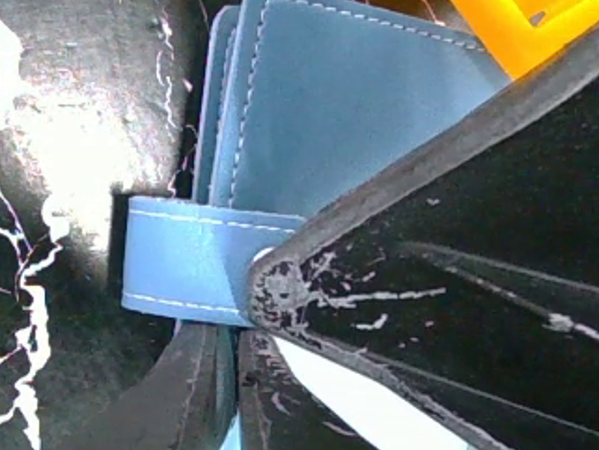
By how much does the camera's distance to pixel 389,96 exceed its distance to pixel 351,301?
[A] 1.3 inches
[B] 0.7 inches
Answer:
[A] 1.3 inches
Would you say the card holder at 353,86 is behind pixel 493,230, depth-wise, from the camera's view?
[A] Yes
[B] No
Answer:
[A] Yes
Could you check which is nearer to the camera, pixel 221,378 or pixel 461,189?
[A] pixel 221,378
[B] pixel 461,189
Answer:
[B] pixel 461,189
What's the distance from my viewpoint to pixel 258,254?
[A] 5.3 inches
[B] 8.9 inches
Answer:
[A] 5.3 inches
